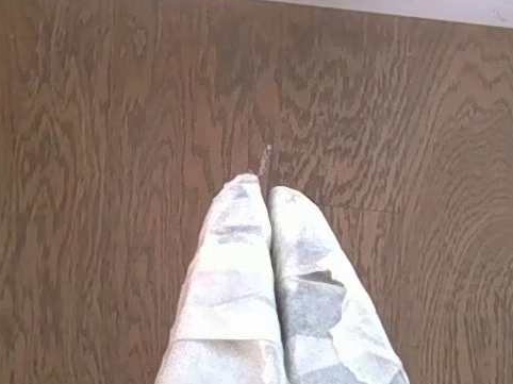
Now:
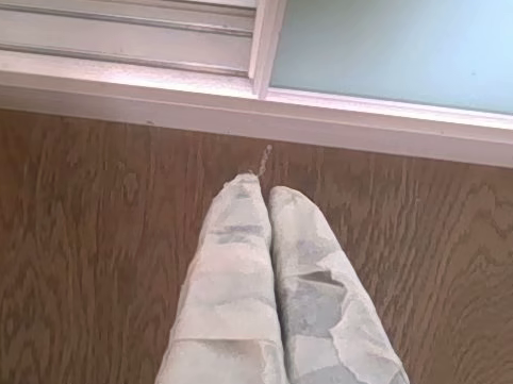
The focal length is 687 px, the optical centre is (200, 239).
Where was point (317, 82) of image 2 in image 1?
out of view
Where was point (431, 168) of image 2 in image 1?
[421, 26]
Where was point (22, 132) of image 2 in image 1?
out of view
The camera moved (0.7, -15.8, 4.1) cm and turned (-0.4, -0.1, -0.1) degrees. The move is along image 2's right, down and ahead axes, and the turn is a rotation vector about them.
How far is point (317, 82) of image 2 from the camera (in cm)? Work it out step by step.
Match in image 1: out of view, so can't triangulate
Depth ≈ 58.9 cm
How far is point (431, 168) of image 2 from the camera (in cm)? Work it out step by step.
Match in image 1: (421, 26)
Lens distortion: small
Corrected for the turn = (421, 26) rotated by (0.4, 0.1, 0.1) degrees = (423, 21)
Disparity in y = 21 - 168 = -147 px
Pixels from centre = 21 - 239 = -218 px
Depth = (focal length * move down - pixels from centre * move ahead) / disparity = (687 * (-15.8) - (-218) * 4.1) / (-147) = (-10854.6 - (-893.8)) / (-147) = -9960.8 / (-147) = 67.8 cm
